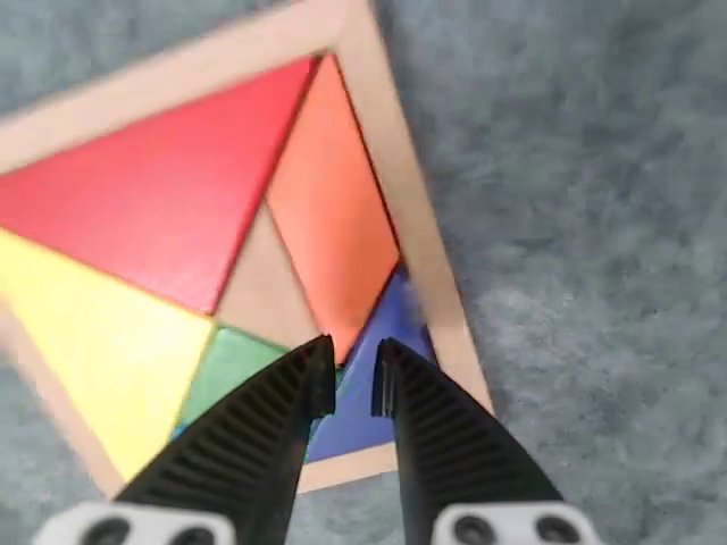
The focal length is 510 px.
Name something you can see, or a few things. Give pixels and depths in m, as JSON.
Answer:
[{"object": "red triangle", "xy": [148, 193], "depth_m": 0.130}, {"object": "yellow triangle", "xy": [91, 363], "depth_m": 0.149}]

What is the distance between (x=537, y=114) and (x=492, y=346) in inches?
2.52

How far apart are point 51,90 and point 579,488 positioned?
187mm

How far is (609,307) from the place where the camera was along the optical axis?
0.141 m

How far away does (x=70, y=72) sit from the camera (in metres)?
0.124

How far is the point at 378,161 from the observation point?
0.416ft

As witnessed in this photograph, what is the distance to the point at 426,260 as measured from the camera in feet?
0.447

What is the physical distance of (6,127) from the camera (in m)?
0.124

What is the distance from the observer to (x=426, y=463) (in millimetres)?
88

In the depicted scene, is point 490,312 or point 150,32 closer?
point 150,32

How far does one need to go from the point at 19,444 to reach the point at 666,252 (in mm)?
204

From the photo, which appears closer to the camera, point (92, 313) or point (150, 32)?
point (150, 32)

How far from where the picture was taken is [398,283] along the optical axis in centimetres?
13.8

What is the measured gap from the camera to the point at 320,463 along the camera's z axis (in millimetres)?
156

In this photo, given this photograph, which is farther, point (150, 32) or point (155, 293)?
point (155, 293)

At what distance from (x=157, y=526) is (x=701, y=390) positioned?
0.482 feet

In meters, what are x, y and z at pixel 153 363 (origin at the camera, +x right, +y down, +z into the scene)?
(-0.064, 0.026, 0.148)

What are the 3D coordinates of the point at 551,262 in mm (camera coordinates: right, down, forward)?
(47, -3, 137)
